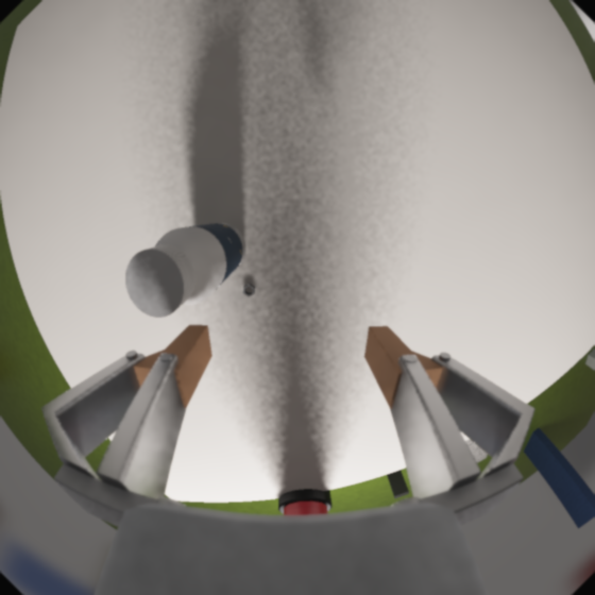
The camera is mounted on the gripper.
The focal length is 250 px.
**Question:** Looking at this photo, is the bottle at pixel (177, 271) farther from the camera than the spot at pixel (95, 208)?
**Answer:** nope

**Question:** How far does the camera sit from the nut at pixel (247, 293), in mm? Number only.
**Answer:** 211

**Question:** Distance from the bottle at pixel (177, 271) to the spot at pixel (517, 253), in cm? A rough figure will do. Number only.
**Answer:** 33

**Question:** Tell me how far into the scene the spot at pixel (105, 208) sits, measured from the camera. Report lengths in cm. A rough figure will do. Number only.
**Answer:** 18

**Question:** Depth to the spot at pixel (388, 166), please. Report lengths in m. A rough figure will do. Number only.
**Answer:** 0.18

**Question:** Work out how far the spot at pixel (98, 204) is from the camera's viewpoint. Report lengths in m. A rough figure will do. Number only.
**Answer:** 0.18

